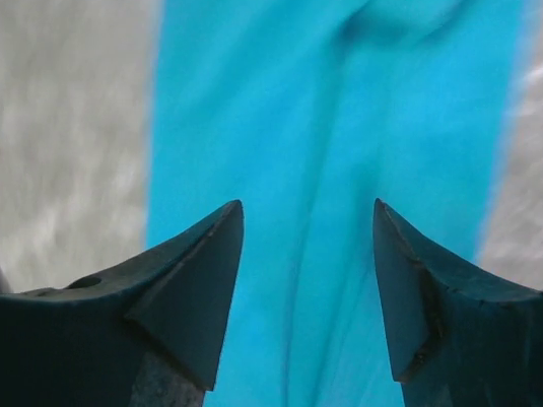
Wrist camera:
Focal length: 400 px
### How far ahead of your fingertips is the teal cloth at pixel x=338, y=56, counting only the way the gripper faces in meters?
0.126 m

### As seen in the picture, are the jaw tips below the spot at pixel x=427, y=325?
no

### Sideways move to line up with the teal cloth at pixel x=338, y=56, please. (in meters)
0.015 m right

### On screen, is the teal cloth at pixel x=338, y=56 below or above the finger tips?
above

